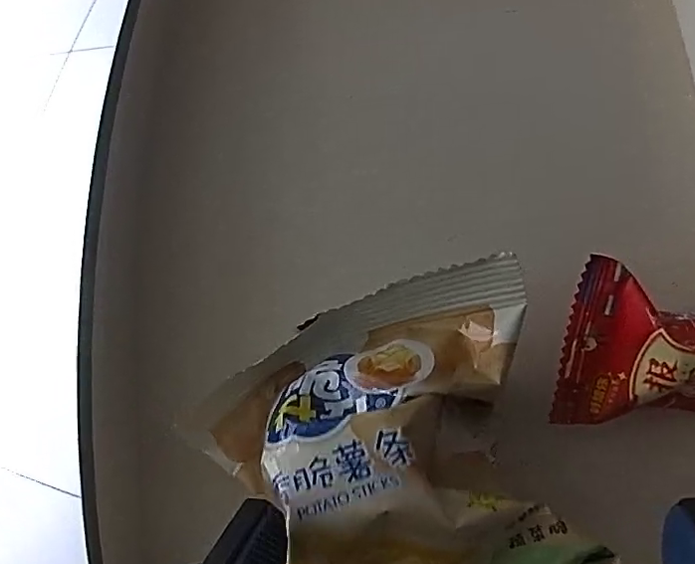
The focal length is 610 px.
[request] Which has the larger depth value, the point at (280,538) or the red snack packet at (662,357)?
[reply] the red snack packet at (662,357)
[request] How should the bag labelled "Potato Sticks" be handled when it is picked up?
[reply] It should be gripped gently so that the contents are not crushed and the bag does not burst.
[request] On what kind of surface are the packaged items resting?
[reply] A plain, greyish surface with a dark edge
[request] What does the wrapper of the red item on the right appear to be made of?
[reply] Thin, glossy plastic film
